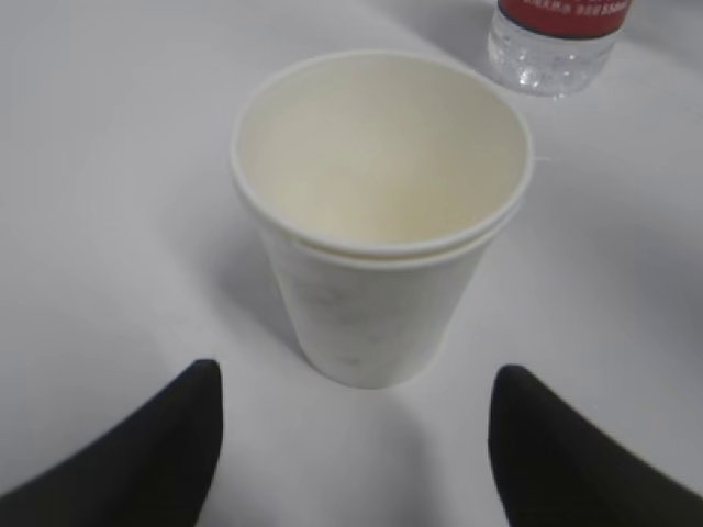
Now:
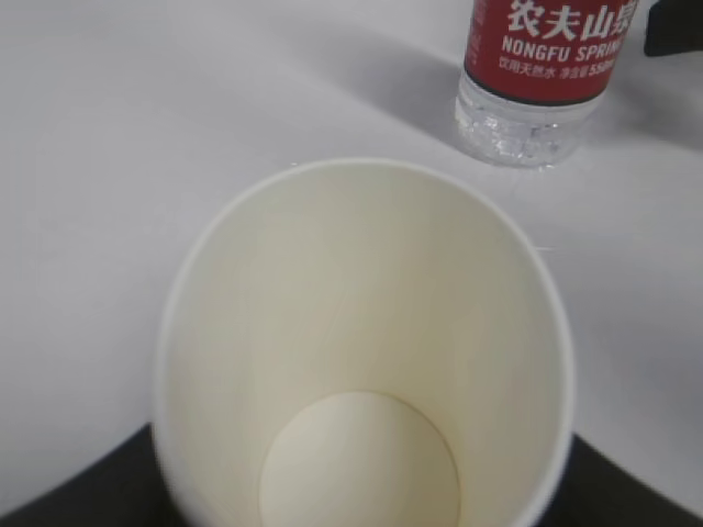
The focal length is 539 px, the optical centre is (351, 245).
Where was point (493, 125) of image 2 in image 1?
[517, 55]
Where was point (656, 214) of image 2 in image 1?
[650, 141]
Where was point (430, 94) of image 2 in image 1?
[469, 29]
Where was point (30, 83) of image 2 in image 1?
out of view
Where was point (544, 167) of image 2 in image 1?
[559, 96]
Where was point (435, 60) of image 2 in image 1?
[480, 1]
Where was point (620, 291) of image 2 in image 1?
[601, 196]
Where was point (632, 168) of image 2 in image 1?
[639, 103]
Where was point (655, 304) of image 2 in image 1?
[629, 208]
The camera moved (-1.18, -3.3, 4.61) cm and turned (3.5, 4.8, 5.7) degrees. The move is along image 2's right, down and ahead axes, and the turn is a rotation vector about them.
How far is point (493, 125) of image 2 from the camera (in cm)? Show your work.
Match in image 1: (517, 55)
Lens distortion: small
With the camera's turn undone = (517, 55) rotated by (-3.5, -4.8, -5.7) degrees = (449, 82)
Disparity in x = 449 - 493 = -44 px
Pixels from centre = 449 - 351 = 98 px
Depth = (focal length × move right - pixels from centre × move ahead) / disparity = (539 × (-1.18) - 98 × 4.61) / (-44) = (-636.02 - 451.78) / (-44) = -1087.8 / (-44) = 24.7 cm
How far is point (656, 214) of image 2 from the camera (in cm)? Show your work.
Match in image 1: (650, 141)
Lens distortion: small
With the camera's turn undone = (650, 141) rotated by (-3.5, -4.8, -5.7) degrees = (581, 153)
Disparity in x = 581 - 656 = -75 px
Pixels from centre = 581 - 351 = 230 px
Depth = (focal length × move right - pixels from centre × move ahead) / disparity = (539 × (-1.18) - 230 × 4.61) / (-75) = (-636.02 - 1060.3) / (-75) = -1696.32 / (-75) = 22.6 cm
